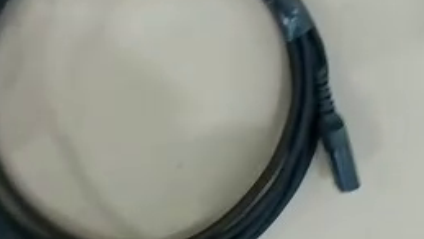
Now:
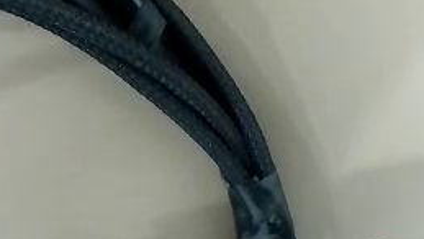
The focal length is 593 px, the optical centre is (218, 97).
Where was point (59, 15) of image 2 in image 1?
out of view
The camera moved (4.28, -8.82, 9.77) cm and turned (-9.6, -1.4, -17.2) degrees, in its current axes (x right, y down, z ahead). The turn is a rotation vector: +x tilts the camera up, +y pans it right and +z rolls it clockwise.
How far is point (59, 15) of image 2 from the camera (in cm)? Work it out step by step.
Same point in image 1: out of view, so can't triangulate
Depth: about 10.7 cm
